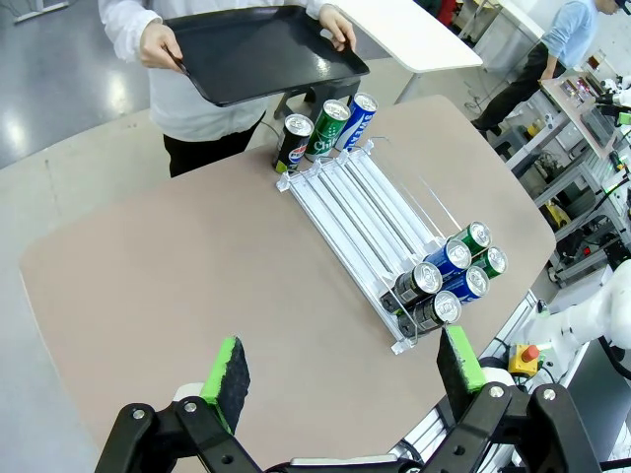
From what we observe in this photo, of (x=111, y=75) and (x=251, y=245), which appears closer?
(x=251, y=245)

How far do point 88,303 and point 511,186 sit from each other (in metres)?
1.065

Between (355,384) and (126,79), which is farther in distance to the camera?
(126,79)

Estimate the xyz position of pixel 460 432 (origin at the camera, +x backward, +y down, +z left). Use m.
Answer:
(-0.090, 0.053, -0.041)

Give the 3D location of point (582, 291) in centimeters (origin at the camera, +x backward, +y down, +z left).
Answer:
(-179.4, 23.7, -162.1)

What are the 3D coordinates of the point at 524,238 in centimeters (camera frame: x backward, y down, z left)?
(-85.4, -3.8, -54.5)

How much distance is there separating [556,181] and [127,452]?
2.325 metres

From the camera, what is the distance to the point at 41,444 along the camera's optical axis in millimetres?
940

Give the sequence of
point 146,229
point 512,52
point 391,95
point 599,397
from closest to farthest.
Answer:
1. point 146,229
2. point 599,397
3. point 391,95
4. point 512,52

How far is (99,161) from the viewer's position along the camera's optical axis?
4.894 ft

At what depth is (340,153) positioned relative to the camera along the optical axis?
72.9 cm

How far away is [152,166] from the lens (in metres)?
1.566

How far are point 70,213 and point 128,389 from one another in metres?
1.322

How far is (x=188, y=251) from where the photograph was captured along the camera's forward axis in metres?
0.553

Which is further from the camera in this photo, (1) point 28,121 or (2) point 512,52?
(2) point 512,52

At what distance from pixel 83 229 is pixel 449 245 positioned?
23.90 inches

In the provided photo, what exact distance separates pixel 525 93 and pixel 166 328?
245.1 cm

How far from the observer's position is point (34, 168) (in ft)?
4.420

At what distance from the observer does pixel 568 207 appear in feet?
6.819

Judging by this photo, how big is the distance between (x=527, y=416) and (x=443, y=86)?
3095 millimetres

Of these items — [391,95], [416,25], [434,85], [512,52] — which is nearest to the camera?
[416,25]

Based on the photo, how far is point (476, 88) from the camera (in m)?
2.879

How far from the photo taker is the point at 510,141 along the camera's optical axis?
6.619 ft
